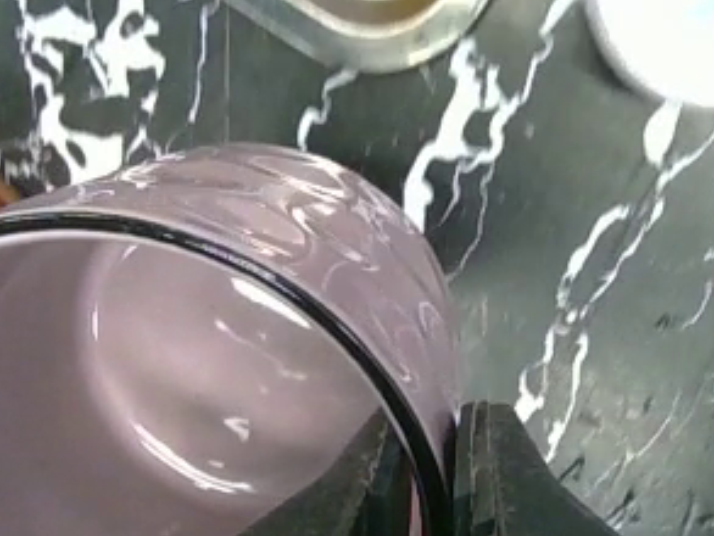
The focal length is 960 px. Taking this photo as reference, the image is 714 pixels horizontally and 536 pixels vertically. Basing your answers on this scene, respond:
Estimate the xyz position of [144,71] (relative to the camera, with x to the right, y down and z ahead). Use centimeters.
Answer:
(-6.2, -5.8, 29.8)

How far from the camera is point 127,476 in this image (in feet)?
0.587

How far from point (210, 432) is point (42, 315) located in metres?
0.038

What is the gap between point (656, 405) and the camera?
0.948ft

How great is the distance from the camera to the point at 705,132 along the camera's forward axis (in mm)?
269

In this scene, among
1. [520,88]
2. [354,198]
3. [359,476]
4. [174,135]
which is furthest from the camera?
[174,135]

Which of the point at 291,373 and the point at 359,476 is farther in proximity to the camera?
the point at 291,373

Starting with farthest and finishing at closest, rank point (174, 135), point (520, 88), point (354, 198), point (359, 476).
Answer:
point (174, 135)
point (520, 88)
point (354, 198)
point (359, 476)

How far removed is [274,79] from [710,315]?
0.148 m

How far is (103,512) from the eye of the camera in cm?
17.3

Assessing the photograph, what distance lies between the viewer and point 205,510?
0.181 metres

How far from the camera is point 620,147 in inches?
10.81

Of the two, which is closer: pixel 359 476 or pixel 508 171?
pixel 359 476

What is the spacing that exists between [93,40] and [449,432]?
0.686 feet

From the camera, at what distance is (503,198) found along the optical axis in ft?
0.933

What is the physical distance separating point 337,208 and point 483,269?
139mm

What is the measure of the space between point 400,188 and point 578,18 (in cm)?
7.1

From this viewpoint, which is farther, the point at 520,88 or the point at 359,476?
the point at 520,88

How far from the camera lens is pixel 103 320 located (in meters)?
0.180

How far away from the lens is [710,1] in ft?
0.711

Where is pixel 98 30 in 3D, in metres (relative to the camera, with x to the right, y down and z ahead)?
(-0.075, -0.070, 0.298)

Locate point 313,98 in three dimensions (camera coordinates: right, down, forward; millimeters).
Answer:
(-12, -50, 289)
